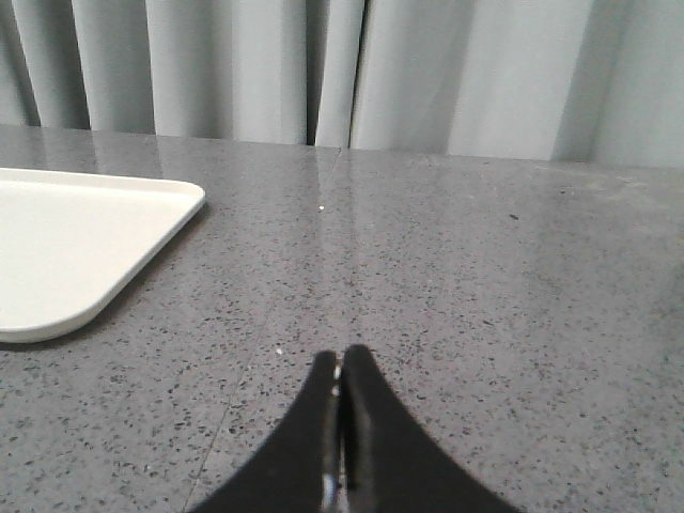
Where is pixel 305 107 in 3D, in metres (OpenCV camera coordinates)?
(-0.040, -0.164, 0.631)

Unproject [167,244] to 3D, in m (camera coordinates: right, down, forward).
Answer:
(-0.121, 0.000, 0.373)

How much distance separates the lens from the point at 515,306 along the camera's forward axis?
0.32m

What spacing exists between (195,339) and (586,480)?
0.19 meters

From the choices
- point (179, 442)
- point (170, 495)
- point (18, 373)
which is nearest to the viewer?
point (170, 495)

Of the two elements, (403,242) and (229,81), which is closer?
(403,242)

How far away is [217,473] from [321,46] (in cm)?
50.8

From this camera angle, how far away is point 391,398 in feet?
0.30

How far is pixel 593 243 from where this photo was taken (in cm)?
40.4

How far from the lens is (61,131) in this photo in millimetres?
641

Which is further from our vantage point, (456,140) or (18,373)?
(456,140)

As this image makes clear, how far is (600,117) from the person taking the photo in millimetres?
624

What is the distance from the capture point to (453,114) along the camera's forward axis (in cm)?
64.7

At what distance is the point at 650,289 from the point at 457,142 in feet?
1.16

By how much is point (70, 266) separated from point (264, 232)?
0.13 m

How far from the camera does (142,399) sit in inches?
9.15

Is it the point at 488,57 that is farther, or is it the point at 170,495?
the point at 488,57

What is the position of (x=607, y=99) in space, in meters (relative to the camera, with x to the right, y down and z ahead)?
(0.312, -0.167, 0.615)

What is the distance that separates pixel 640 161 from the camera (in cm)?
63.0

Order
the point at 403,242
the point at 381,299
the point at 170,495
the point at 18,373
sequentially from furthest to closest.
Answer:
the point at 403,242
the point at 381,299
the point at 18,373
the point at 170,495

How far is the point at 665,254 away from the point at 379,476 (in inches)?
15.75

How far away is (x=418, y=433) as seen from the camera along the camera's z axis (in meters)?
0.08

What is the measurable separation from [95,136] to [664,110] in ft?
2.15
